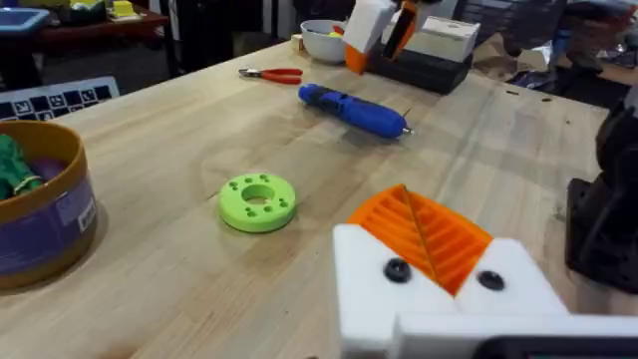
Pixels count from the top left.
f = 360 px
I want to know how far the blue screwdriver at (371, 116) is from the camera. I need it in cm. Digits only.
57.8
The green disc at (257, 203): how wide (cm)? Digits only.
8.5
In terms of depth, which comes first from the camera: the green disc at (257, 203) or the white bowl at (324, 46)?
green disc
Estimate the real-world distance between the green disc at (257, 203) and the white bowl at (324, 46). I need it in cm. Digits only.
53.2
